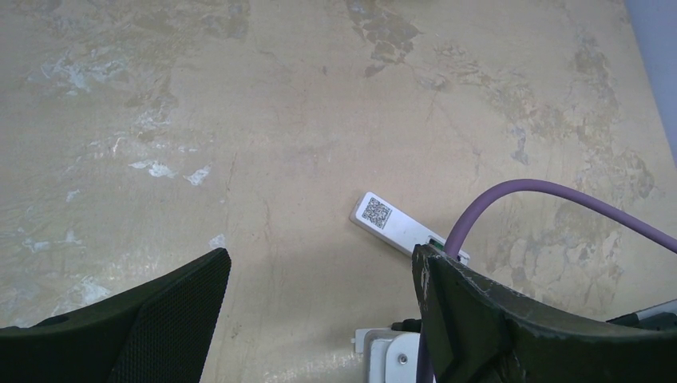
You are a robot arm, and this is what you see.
Of the two, point (445, 309) and point (488, 84), the one nearest the camera is point (445, 309).
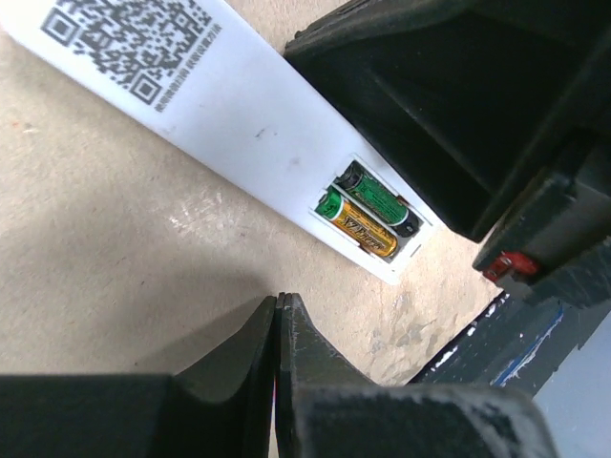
Of the two, point (132, 59) and point (561, 364), the one nearest the camera is point (132, 59).
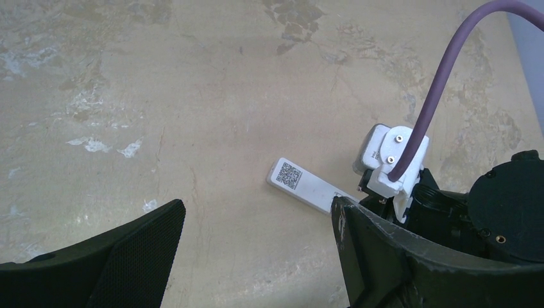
Of the two, point (360, 59) and point (62, 24), the one nearest the camera is point (62, 24).
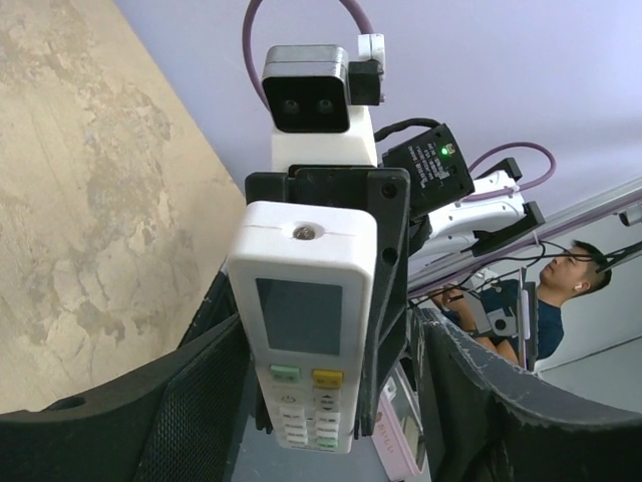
Of the two, point (606, 368) and point (251, 338), the one nearest the camera is point (251, 338).
